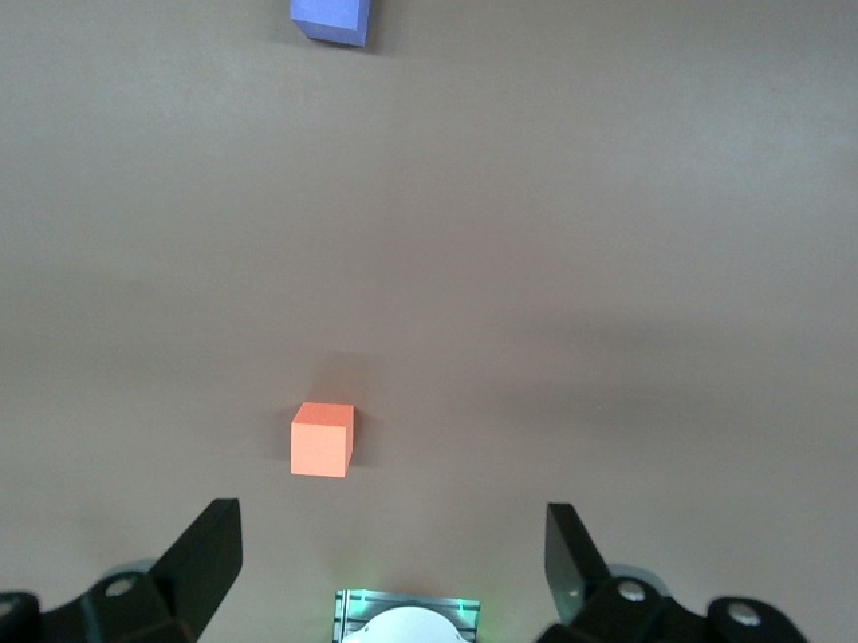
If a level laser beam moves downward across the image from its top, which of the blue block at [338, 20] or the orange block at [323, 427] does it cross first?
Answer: the blue block
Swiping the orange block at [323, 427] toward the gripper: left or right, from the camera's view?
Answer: right
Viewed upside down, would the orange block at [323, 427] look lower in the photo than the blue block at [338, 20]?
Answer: no
